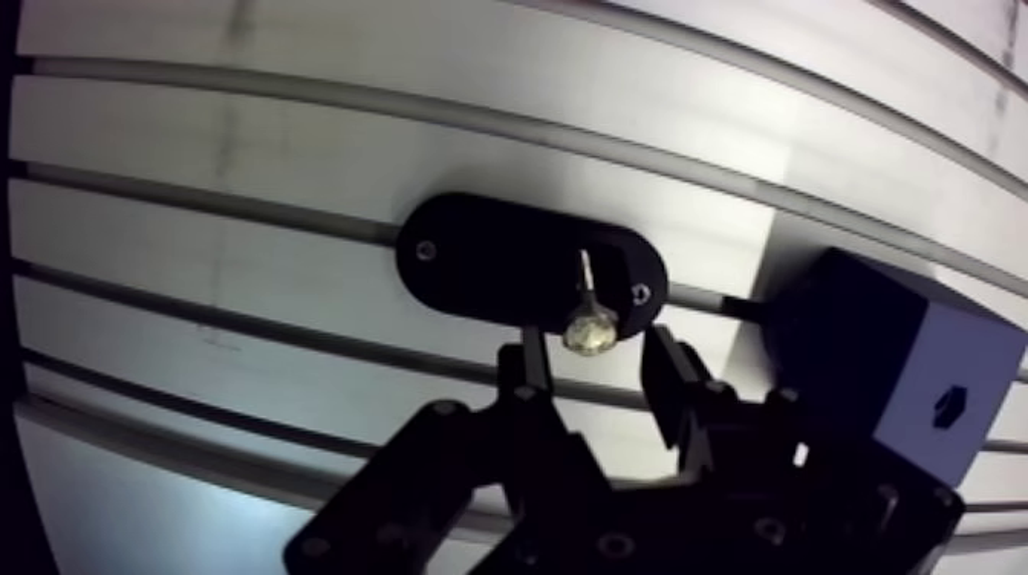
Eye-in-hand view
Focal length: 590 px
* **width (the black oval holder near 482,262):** 4.4 centimetres.
